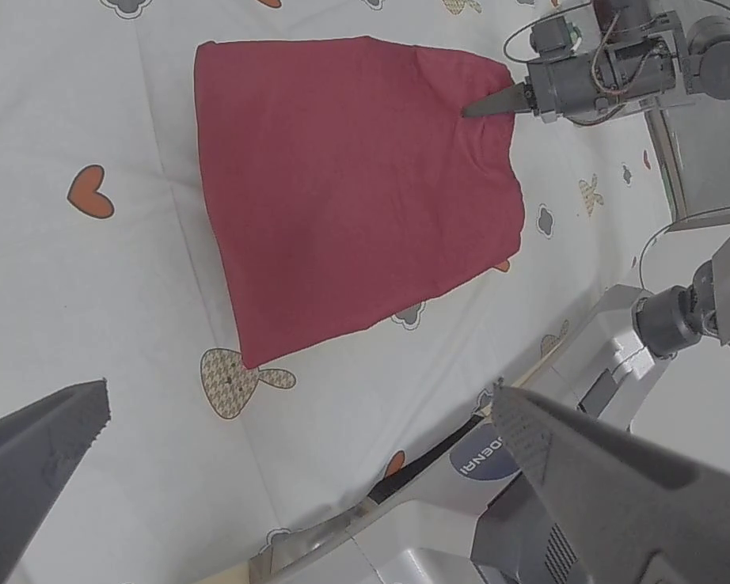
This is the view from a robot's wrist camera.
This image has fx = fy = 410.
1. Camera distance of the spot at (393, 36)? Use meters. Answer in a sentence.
The camera is separated from the spot at (393, 36) by 0.419 m.
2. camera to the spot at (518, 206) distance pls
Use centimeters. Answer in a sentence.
The distance from the camera to the spot at (518, 206) is 45.6 cm.
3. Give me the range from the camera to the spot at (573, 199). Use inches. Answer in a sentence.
The estimated depth of the spot at (573, 199) from the camera is 24.5 in.
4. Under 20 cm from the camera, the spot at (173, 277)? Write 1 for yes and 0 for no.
0
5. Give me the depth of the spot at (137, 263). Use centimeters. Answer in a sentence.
The range from the camera to the spot at (137, 263) is 28.8 cm.
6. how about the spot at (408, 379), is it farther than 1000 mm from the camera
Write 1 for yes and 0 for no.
0
